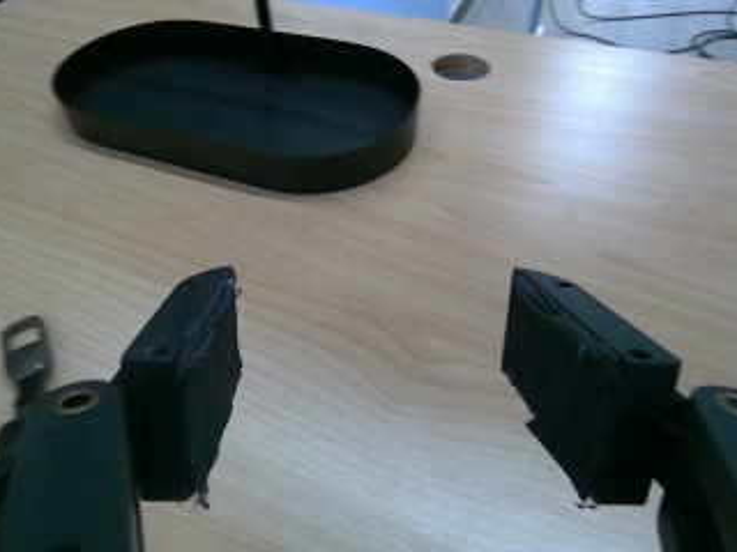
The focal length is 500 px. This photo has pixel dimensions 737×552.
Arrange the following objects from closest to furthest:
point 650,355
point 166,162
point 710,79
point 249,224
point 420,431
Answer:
1. point 650,355
2. point 420,431
3. point 249,224
4. point 166,162
5. point 710,79

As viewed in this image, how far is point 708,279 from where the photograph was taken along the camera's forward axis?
0.922 ft

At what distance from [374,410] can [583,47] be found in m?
0.401

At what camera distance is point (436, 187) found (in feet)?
1.084

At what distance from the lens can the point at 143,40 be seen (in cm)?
43.6

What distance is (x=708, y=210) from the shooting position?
317 mm

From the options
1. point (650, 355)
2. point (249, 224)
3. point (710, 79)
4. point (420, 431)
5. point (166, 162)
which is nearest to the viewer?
point (650, 355)

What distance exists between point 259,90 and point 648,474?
1.321 feet

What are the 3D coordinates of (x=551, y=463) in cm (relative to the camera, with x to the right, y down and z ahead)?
(7.6, 7.8, 21.5)

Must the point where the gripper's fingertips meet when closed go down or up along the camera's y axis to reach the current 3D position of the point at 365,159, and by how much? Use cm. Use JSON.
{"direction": "up", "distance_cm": 8.0}

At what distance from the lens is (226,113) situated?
0.388 m

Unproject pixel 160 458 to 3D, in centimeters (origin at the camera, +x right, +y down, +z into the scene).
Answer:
(-3.0, 2.6, 6.9)

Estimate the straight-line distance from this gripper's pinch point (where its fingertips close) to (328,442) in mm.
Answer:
126

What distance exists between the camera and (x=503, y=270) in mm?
284

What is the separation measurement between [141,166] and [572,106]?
324 millimetres

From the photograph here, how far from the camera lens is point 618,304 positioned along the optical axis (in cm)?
27.0

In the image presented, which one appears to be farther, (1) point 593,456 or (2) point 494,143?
(2) point 494,143

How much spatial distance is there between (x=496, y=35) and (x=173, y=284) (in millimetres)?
382

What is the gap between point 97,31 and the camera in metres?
0.496

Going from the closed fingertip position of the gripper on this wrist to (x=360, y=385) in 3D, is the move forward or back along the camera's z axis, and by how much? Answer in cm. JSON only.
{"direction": "forward", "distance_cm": 12.3}

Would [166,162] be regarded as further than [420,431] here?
Yes

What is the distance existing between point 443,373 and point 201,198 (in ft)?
0.631

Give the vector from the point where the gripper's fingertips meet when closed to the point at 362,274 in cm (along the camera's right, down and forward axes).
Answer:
(-0.3, -0.7, 16.8)

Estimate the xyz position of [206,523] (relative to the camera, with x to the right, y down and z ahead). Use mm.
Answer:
(-65, 99, 194)

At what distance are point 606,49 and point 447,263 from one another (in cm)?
30.7

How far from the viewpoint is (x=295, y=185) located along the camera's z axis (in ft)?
1.047

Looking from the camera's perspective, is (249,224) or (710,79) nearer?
(249,224)
